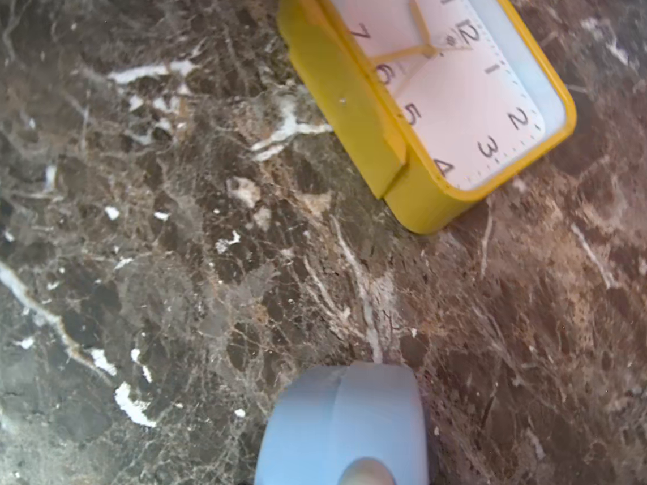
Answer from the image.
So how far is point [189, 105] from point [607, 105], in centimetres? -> Close to 27.2 centimetres.
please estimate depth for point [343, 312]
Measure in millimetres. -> About 186 millimetres from the camera.
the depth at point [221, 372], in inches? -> Depth: 6.5 inches.
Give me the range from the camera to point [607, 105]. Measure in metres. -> Approximately 0.268 metres.
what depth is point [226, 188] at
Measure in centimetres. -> It's 19.0 centimetres away.
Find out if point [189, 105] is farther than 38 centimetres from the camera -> no
